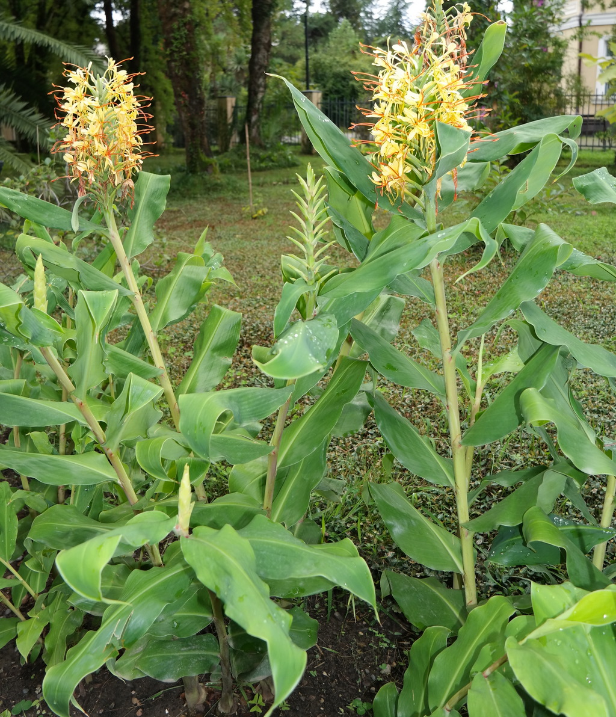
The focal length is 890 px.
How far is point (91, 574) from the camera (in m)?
1.272
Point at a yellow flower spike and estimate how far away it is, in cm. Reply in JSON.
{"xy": [103, 130], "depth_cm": 175.2}
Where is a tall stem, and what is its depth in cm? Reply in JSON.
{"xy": [455, 430], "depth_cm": 173.2}
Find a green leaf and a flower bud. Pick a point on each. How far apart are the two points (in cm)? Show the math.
Green leaf: at (402, 256), depth ≈ 143.3 cm
Flower bud: at (184, 504), depth ≈ 134.1 cm
Gap across the image ≈ 51.1 cm
Depth gap = 143.3 - 134.1 = 9.2 cm
Total distance = √(gap across the image² + depth gap²) = √(51.1² + 9.2²) = 51.9 cm
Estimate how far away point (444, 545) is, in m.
1.804
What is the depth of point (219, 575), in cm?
134.5
